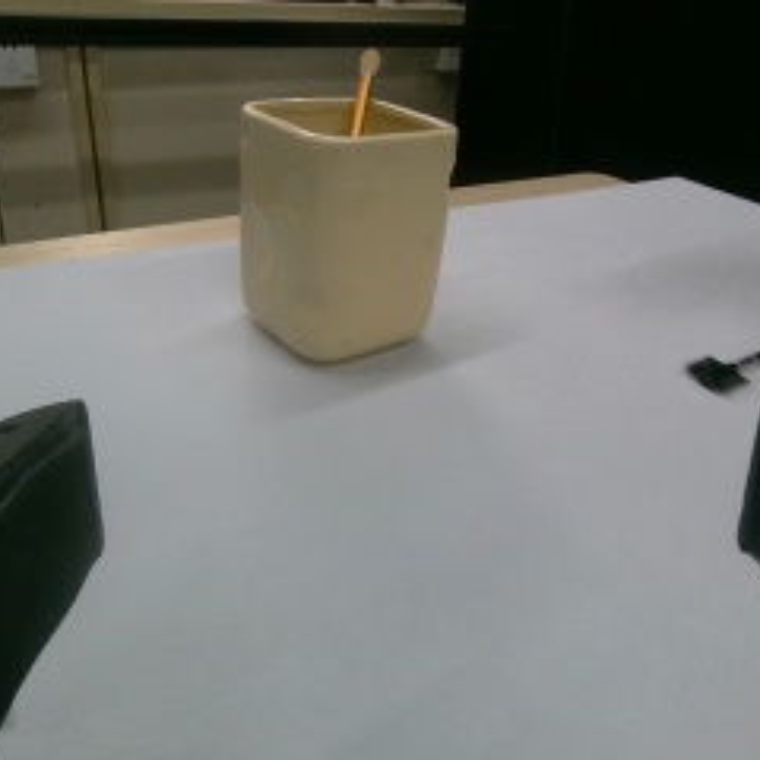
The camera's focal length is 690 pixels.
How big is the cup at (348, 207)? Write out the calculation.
Physical size: about 13.7 cm
Edges: (348, 99), (348, 359)
Size in pixels = 359 - 99 = 260 px
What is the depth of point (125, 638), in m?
0.200
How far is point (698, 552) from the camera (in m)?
0.246
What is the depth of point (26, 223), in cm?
140.0
